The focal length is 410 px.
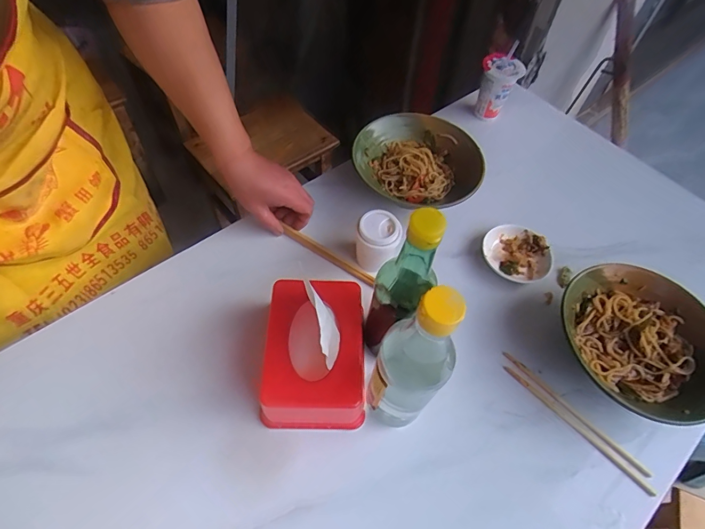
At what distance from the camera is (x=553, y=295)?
1.862 ft

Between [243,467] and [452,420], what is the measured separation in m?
0.236

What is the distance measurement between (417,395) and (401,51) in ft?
3.764

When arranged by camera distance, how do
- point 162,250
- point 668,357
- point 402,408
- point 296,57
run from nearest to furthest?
1. point 402,408
2. point 668,357
3. point 162,250
4. point 296,57

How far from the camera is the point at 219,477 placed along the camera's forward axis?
0.430 m

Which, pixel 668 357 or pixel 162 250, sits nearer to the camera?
pixel 668 357

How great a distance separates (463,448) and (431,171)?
0.393 metres

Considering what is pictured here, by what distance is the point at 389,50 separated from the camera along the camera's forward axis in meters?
1.253

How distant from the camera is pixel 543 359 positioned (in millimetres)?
518

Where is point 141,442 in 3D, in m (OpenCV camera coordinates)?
(-0.230, 0.195, 0.450)

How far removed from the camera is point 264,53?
1.108 meters

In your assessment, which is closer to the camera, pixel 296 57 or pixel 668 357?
pixel 668 357

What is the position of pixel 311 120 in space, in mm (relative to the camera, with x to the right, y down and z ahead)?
(-108, -381, 1095)

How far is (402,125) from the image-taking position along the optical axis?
2.143 feet

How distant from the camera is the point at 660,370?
480 mm

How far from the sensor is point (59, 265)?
1.967 ft

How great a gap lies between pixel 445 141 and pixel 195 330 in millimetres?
474

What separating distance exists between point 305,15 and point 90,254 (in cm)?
83.1

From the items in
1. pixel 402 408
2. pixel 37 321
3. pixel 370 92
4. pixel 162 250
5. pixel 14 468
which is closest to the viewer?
pixel 402 408

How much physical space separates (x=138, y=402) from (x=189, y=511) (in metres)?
0.137

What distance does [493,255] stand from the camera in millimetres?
605

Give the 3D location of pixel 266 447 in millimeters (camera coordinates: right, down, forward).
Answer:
(-93, 198, 447)

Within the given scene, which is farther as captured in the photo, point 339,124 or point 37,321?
point 339,124
